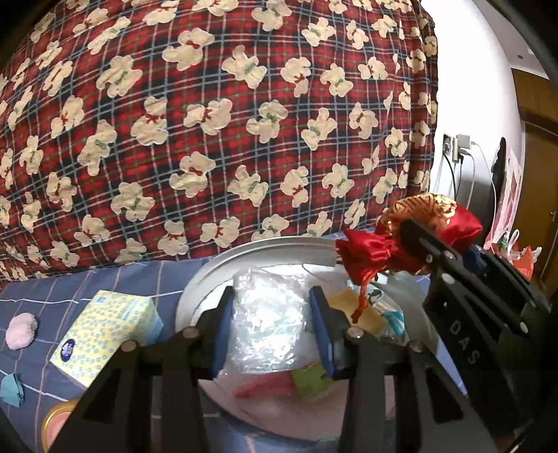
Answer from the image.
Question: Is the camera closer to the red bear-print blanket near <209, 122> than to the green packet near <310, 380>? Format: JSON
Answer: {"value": false}

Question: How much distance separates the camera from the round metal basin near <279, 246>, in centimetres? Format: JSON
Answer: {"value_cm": 31.8}

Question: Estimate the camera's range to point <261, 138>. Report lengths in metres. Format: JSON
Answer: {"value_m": 0.326}

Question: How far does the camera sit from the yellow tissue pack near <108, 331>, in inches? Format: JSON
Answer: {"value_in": 5.9}

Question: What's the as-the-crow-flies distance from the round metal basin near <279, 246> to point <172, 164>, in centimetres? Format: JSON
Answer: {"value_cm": 20.8}

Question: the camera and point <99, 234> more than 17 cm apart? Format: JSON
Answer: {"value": true}

